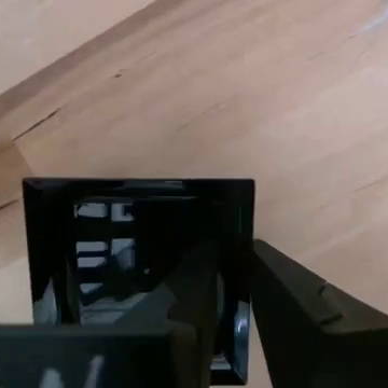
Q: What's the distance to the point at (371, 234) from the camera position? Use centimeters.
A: Its depth is about 11.5 cm.
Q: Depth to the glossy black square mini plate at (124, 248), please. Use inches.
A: Roughly 3.8 in.
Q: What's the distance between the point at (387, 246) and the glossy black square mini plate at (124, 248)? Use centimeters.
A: It's about 8.7 cm.
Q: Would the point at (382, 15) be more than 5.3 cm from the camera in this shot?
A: yes
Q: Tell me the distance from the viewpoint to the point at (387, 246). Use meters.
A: 0.116 m, roughly.
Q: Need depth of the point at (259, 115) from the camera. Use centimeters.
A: It's roughly 10.8 cm from the lens.
